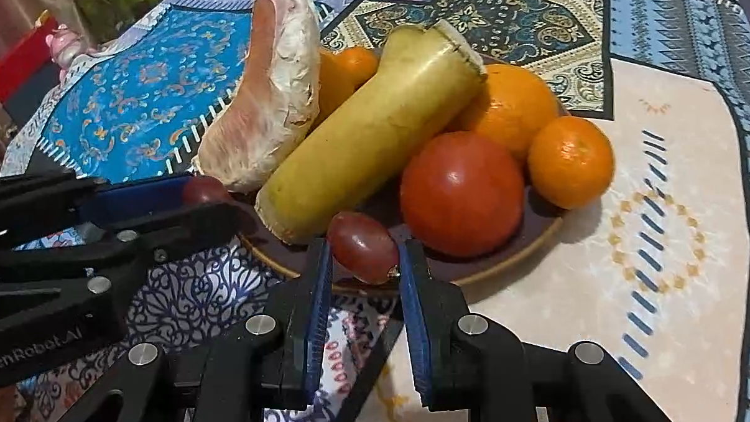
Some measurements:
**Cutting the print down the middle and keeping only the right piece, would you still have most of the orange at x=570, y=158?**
yes

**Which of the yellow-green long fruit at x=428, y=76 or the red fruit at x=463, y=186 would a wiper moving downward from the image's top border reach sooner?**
the yellow-green long fruit

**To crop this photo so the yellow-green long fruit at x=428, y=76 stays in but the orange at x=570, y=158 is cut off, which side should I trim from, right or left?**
right

